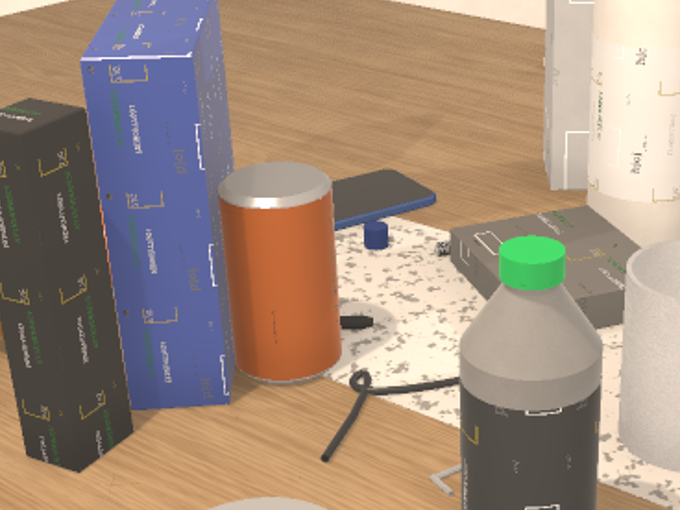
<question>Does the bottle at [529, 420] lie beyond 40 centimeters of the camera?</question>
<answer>Yes.</answer>
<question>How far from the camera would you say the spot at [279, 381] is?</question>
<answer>76.6 centimeters.</answer>
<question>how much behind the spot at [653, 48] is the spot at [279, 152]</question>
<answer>29.2 centimeters.</answer>
